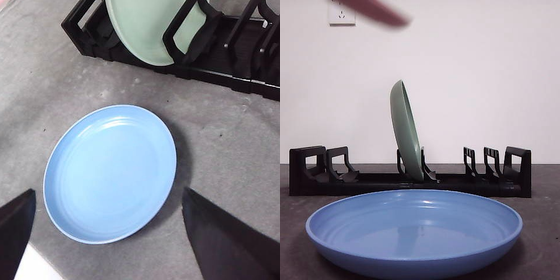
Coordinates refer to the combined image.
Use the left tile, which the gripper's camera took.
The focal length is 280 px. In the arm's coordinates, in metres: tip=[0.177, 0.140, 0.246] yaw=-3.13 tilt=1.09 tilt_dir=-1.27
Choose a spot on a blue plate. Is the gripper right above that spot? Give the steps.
Blue plate: at (110, 171)
Where the gripper would land: (212, 279)
Gap right in the image ≈ -0.105 m
Gap up in the image ≈ 0.137 m
Image right, in the arm's axes = (cos(yaw), sin(yaw)) = (cos(-3.13), sin(-3.13)) = (-1.000, -0.012)
Image up, in the arm's axes = (-sin(yaw), cos(yaw)) = (0.012, -1.000)
Move = gap right · image right + gap up · image up = -0.105 · (-1.000, -0.012) + 0.137 · (0.012, -1.000) = (0.107, -0.136) m
New position = tip + move = (0.177, 0.140) + (0.107, -0.136) = (0.284, 0.004) m
Length of the move = √(0.107² + (-0.136)²) = 0.173 m
Lined up (within 0.02 m)? 0.173 ≥ 0.02, so no
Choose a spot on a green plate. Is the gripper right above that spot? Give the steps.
Green plate: at (152, 20)
Where the gripper would land: (212, 279)
Gap right in the image ≈ 0.003 m
Gap up in the image ≈ 0.319 m
Image right, in the arm's axes = (cos(yaw), sin(yaw)) = (cos(-3.13), sin(-3.13)) = (-1.000, -0.012)
Image up, in the arm's axes = (-sin(yaw), cos(yaw)) = (0.012, -1.000)
Move = gap right · image right + gap up · image up = 0.003 · (-1.000, -0.012) + 0.319 · (0.012, -1.000) = (0.001, -0.319) m
New position = tip + move = (0.177, 0.140) + (0.001, -0.319) = (0.178, -0.179) m
Length of the move = √(0.001² + (-0.319)²) = 0.319 m
Lined up (within 0.02 m)? 0.319 ≥ 0.02, so no
